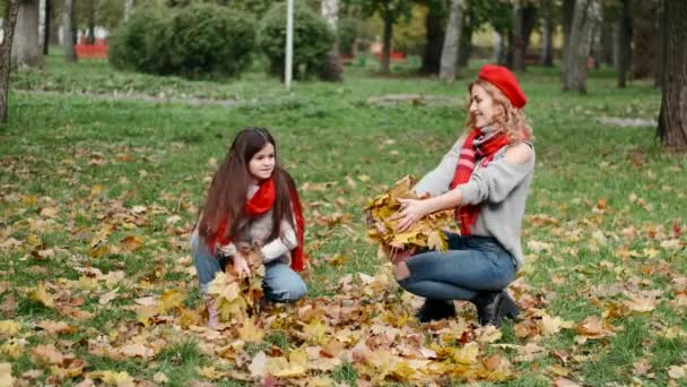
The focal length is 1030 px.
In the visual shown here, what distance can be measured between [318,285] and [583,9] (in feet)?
66.5

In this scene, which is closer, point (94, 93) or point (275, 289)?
point (275, 289)

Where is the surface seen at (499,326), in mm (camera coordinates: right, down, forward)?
(808, 686, 5301)

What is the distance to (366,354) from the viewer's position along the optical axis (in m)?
4.58

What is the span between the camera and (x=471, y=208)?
5.18 m

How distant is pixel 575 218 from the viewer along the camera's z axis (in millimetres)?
9203

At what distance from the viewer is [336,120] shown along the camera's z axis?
675 inches

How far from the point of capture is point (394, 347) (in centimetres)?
479

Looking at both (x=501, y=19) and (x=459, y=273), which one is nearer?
(x=459, y=273)

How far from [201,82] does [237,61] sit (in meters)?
2.70

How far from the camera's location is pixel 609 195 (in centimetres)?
1029

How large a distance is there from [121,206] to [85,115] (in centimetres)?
700

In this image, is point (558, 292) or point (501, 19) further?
point (501, 19)

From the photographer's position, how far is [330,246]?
7863 mm

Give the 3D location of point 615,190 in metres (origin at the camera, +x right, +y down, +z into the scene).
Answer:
(2.80, -0.03, 10.57)

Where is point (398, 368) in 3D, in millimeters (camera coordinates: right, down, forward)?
(235, 749, 4402)

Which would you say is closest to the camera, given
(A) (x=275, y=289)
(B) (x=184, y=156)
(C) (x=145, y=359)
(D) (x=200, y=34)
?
(C) (x=145, y=359)

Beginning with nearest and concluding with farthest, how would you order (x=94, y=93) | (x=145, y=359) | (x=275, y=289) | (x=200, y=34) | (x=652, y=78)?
(x=145, y=359) → (x=275, y=289) → (x=94, y=93) → (x=200, y=34) → (x=652, y=78)

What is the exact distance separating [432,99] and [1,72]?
33.6 ft

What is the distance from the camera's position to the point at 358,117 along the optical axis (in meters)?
17.7

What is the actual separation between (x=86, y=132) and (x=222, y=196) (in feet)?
30.7

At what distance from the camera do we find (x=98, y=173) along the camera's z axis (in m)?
11.1

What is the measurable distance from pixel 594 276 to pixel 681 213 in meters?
2.92
